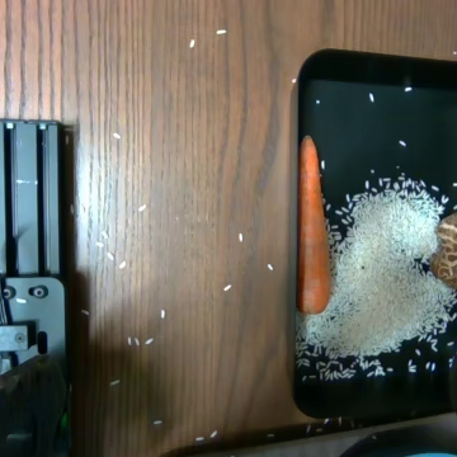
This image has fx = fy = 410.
**Question:** Tool tip moves 4 in along its heading. Still short of the carrot at 315,274 afterwards? Reply YES or NO.
**Answer:** YES

**Question:** how much do i slide the jaws over and up or down so they're lined up on the black tray at 453,116
**Answer:** Shift it 6.6 in to the right and 0.2 in up.

**Question:** How much do the fingers need to go left or right to get in line with the carrot at 315,274?
**Answer:** Roughly 1.7 in to the right for the carrot at 315,274.

**Question:** How far does the TCP still need to travel forward to reach the level of the black tray at 453,116?
**Answer:** Roughly 11.4 in ahead of the tips.

